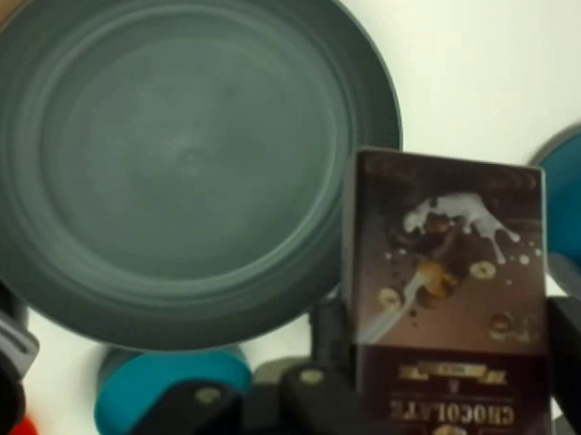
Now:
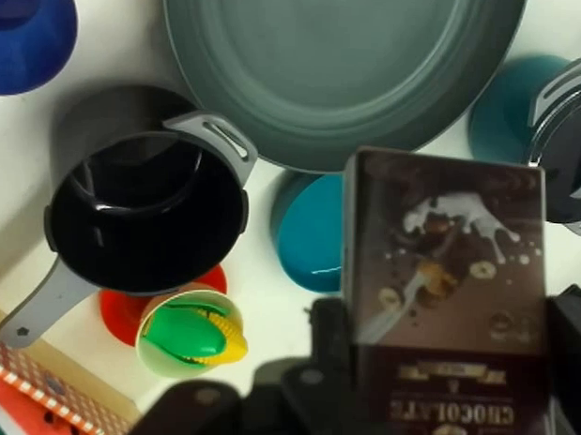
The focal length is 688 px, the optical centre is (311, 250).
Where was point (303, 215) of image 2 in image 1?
[137, 379]
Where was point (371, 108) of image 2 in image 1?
[218, 283]
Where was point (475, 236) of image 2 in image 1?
moved
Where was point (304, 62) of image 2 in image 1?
[142, 231]
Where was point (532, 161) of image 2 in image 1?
hidden
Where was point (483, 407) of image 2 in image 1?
moved
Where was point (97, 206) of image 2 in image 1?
out of view
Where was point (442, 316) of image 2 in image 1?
moved
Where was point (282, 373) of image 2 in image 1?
on the gripper
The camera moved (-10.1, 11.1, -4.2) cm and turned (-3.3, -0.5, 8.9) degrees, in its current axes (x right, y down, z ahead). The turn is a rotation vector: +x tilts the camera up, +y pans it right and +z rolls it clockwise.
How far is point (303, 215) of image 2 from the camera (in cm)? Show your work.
Match in image 1: (137, 379)
Lens distortion: small
With the camera's turn undone = (137, 379) rotated by (3.3, 0.5, -8.9) degrees = (164, 363)
Parallax in y = 363 - 215 = 148 px
Pixels from centre = 363 - 250 = 113 px
Depth = (focal length · move down - pixels from centre · move ahead) / parallax = (688 · 11.1 - 113 · (-4.2)) / 148 = (7636.8 - (-474.6)) / 148 = 8111.4 / 148 = 54.8 cm
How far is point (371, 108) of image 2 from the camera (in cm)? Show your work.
Match in image 1: (218, 283)
Lens distortion: small
With the camera's turn undone = (218, 283) rotated by (3.3, 0.5, -8.9) degrees = (227, 257)
Parallax in y = 257 - 108 = 149 px
Pixels from centre = 257 - 250 = 7 px
Depth = (focal length · move down - pixels from centre · move ahead) / parallax = (688 · 11.1 - 7 · (-4.2)) / 149 = (7636.8 - (-29.4)) / 149 = 7666.2 / 149 = 51.5 cm
